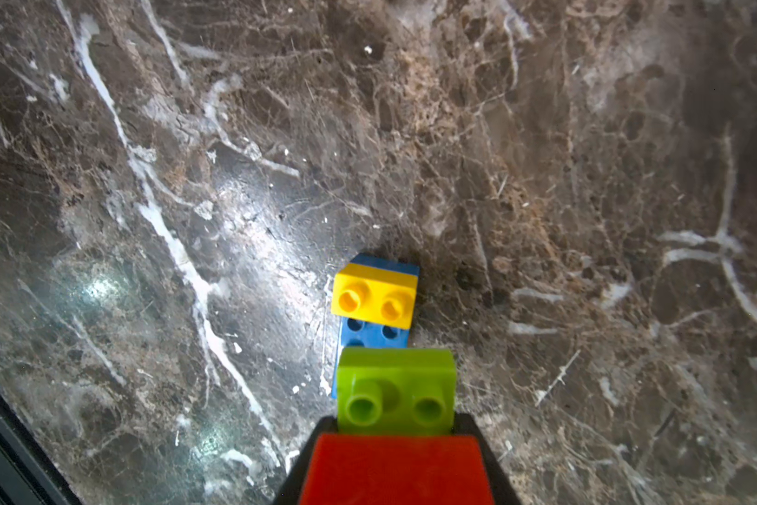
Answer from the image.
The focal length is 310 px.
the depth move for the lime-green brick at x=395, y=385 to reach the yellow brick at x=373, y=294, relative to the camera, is farther
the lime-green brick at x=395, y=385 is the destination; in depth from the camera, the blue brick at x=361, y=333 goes closer
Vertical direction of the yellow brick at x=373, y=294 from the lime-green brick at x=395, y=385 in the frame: up
